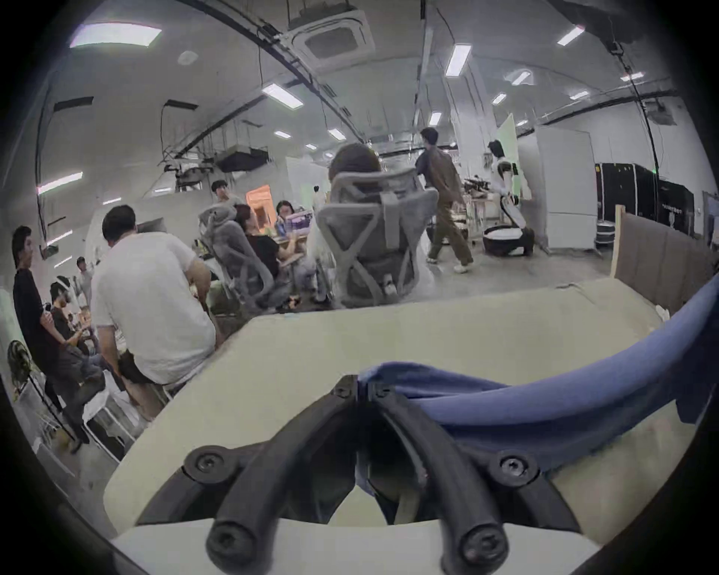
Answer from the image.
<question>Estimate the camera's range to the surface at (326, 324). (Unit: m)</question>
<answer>about 0.833 meters</answer>
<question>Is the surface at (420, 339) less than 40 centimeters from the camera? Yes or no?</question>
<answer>no</answer>
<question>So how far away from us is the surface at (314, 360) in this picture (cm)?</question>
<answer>about 63.9 centimeters</answer>
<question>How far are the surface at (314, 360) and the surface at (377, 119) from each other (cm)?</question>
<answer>about 796.1 centimeters</answer>
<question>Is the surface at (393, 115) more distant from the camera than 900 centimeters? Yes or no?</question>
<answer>no</answer>
